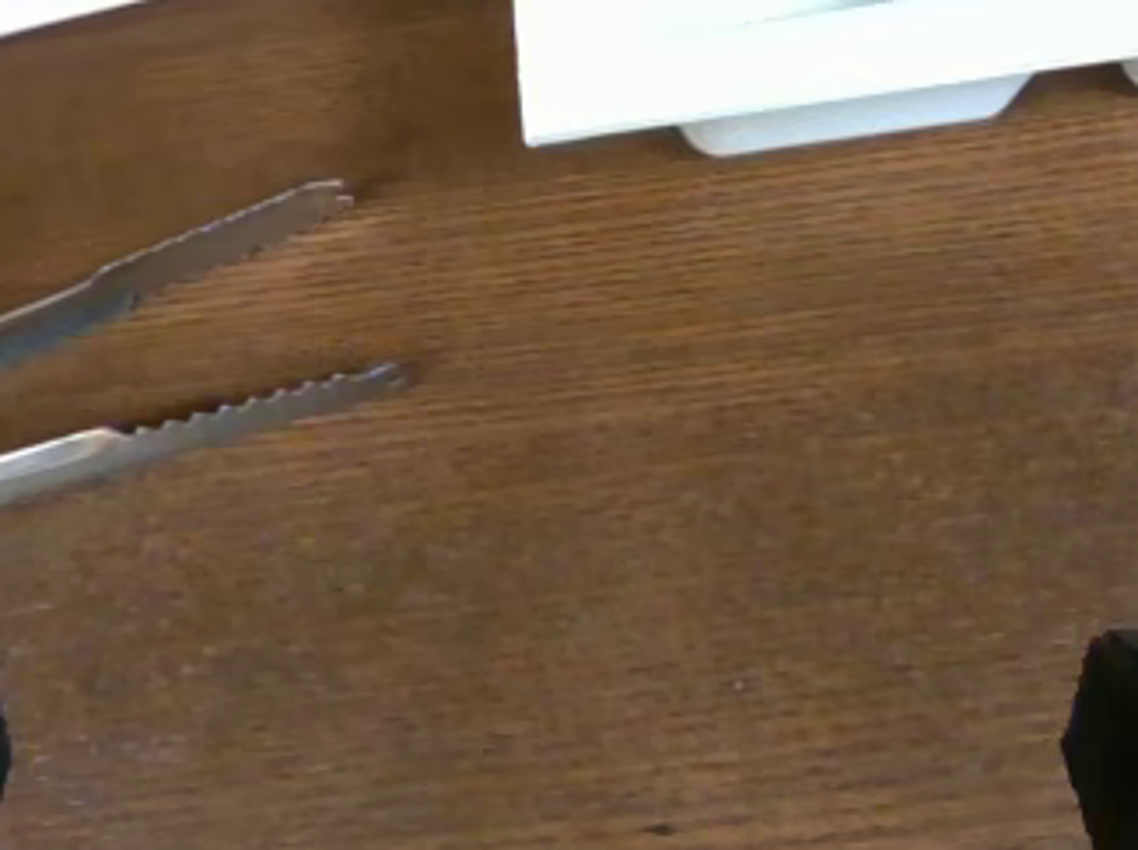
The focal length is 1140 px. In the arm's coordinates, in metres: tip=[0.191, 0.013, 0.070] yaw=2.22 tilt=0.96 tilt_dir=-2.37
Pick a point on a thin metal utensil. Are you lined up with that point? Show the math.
Thin metal utensil: pixel (68, 463)
Where the gripper would land if lowered vertically: (627, 785)
Gap right in the picture: about -0.098 m
Gap up in the picture: about 0.053 m
Picture right, in the arm's axes = (cos(yaw), sin(yaw)) = (cos(2.22), sin(2.22)) = (-0.605, 0.797)
Picture up, in the arm's axes = (-sin(yaw), cos(yaw)) = (-0.797, -0.605)
Move = gap right * picture right + gap up * picture up = -0.098 * (-0.605, 0.797) + 0.053 * (-0.797, -0.605) = (0.017, -0.110) m
New position = tip + move = (0.191, 0.013) + (0.017, -0.110) = (0.208, -0.097) m
Distance to move = sqrt(0.017^2 + (-0.110)^2) = 0.111 m
Lined up (within 0.02 m)? 0.111 >= 0.02, so no
